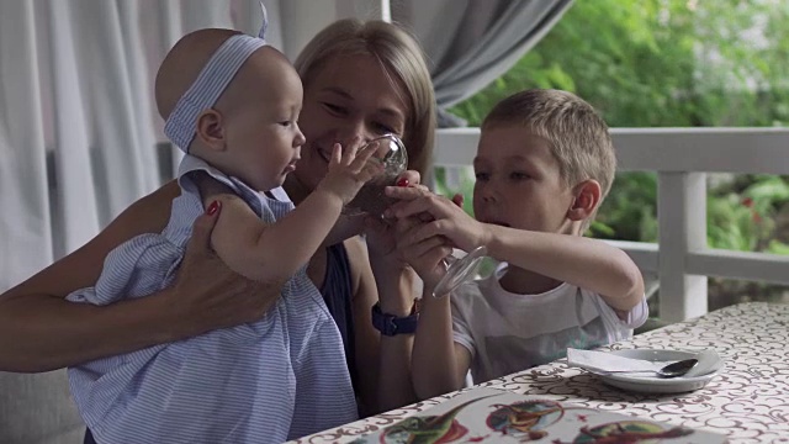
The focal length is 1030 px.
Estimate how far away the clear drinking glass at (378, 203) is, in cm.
129.4
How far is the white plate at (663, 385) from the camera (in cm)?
116.4
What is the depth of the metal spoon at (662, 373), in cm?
122.3
